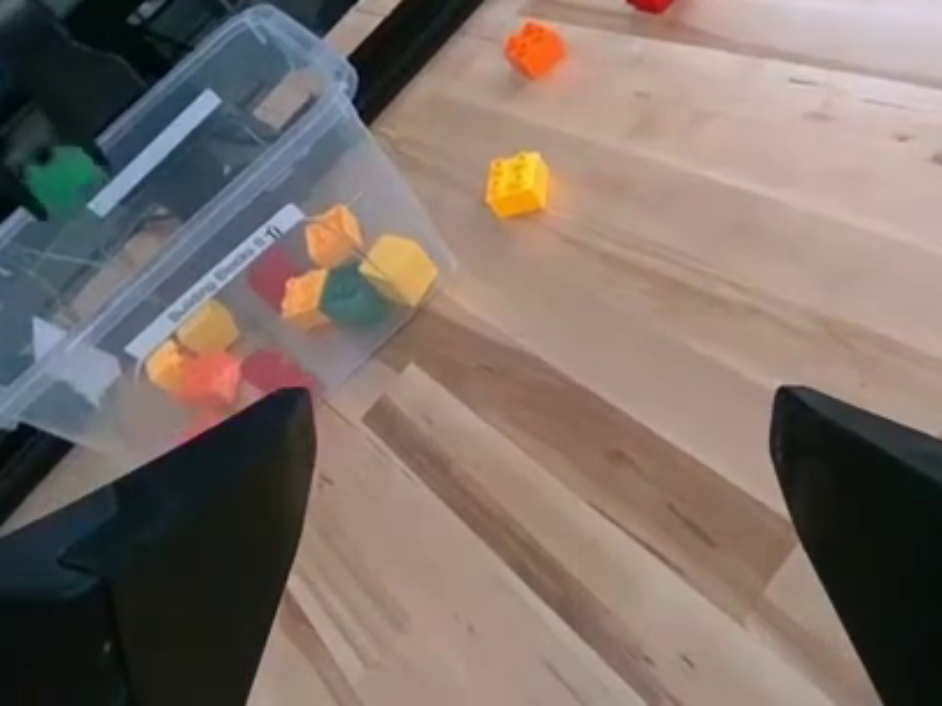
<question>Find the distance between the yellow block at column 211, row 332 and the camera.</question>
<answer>0.383 m.</answer>
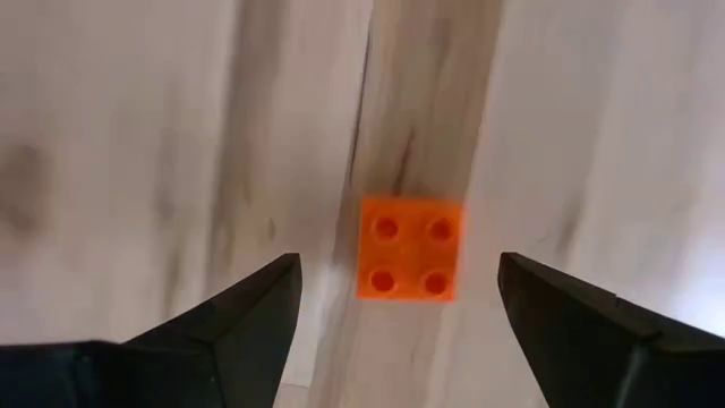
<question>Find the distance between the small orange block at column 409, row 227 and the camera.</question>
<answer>0.113 m.</answer>
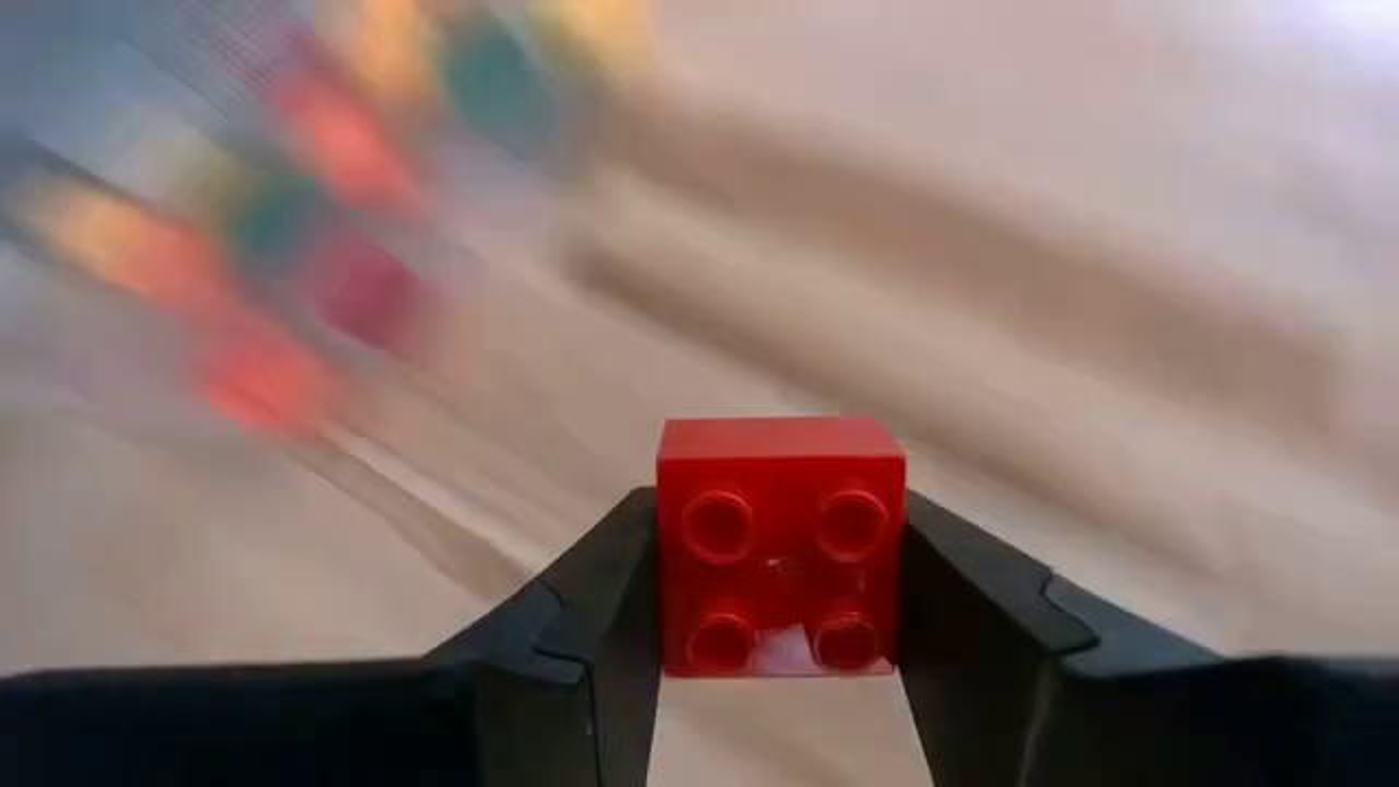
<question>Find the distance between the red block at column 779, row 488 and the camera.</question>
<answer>0.086 m.</answer>
